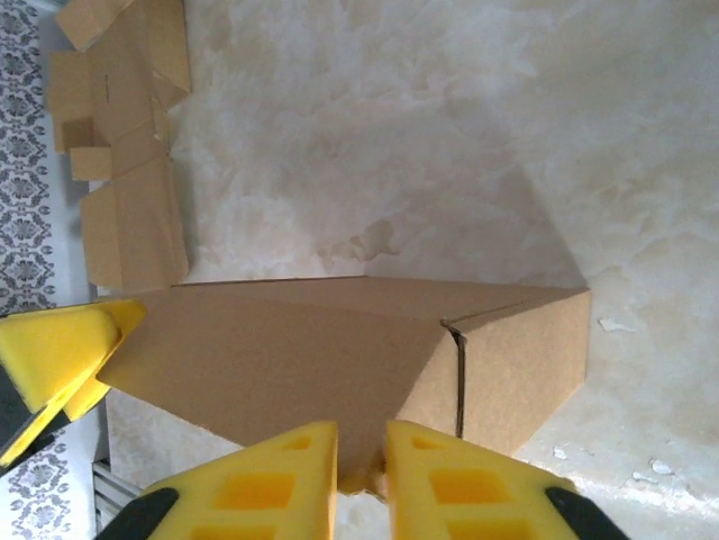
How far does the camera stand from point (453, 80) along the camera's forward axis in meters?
0.276

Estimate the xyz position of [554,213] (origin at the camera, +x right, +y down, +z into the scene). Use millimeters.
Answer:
(107, -34, 242)

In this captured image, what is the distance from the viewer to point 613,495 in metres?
0.229

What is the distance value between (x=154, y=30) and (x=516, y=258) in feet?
1.326

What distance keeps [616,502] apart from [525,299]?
132mm

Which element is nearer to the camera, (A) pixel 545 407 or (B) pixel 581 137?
(A) pixel 545 407

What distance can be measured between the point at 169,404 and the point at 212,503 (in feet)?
0.345

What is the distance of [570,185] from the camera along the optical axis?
0.236 m

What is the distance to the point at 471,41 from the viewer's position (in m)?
0.267

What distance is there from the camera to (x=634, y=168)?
0.713ft

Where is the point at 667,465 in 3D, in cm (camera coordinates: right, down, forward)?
(15.1, 9.3, 21.4)

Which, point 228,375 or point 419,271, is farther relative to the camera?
point 419,271

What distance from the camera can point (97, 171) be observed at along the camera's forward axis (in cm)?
58.5

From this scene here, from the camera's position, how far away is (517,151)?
254 millimetres

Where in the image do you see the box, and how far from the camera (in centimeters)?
(282, 350), 14.5 centimeters

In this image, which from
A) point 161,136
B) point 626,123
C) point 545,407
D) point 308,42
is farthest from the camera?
point 161,136

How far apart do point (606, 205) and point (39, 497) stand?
31.53 inches

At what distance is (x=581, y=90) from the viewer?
0.231 m
